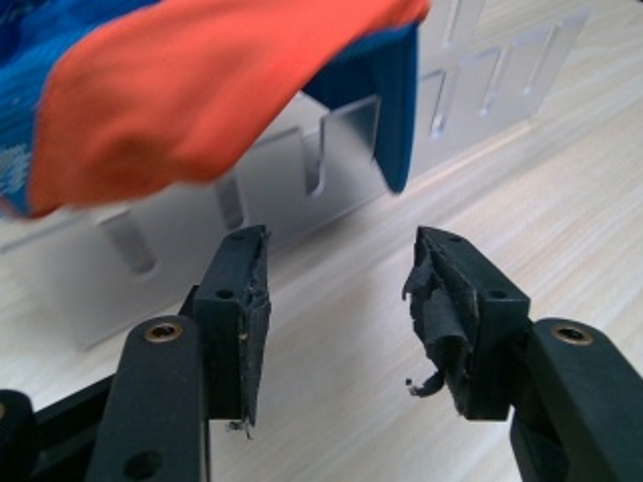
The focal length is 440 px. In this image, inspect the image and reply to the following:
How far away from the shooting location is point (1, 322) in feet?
0.587

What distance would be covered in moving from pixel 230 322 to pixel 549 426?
0.176ft

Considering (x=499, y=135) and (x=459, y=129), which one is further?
(x=499, y=135)

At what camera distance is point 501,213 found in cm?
23.8

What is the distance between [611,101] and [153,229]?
0.327 meters

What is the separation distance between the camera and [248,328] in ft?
0.254

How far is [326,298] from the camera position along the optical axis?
19.7 cm

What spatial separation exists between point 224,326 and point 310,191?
125 mm

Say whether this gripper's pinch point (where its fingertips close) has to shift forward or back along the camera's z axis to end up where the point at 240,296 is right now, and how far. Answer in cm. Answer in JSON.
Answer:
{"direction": "back", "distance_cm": 3.8}

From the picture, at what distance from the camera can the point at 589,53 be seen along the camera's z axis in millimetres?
361

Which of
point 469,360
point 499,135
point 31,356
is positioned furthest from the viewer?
point 499,135

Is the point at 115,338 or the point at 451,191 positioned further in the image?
the point at 451,191

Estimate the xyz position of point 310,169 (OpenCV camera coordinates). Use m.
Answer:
(-0.005, -0.030, 0.183)

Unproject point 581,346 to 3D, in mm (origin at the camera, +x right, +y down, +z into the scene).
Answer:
(40, 16, 68)

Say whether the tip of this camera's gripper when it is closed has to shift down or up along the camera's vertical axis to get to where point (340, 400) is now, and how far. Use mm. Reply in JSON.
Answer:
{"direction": "down", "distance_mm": 54}

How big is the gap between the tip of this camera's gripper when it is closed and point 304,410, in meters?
0.078

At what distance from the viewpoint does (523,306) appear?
0.250ft

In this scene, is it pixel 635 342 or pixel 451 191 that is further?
pixel 451 191

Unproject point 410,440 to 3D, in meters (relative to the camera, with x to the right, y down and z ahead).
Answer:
(0.033, 0.074, 0.161)

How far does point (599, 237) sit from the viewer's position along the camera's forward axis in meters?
0.231

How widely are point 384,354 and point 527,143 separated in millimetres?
178

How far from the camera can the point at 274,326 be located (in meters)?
0.187

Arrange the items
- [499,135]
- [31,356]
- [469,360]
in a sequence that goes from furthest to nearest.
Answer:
[499,135]
[31,356]
[469,360]

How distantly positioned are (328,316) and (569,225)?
0.466ft

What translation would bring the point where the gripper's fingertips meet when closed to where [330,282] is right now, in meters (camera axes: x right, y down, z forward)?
(-0.001, 0.012, 0.089)

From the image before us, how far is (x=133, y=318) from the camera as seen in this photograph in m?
0.178

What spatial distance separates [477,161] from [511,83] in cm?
4.6
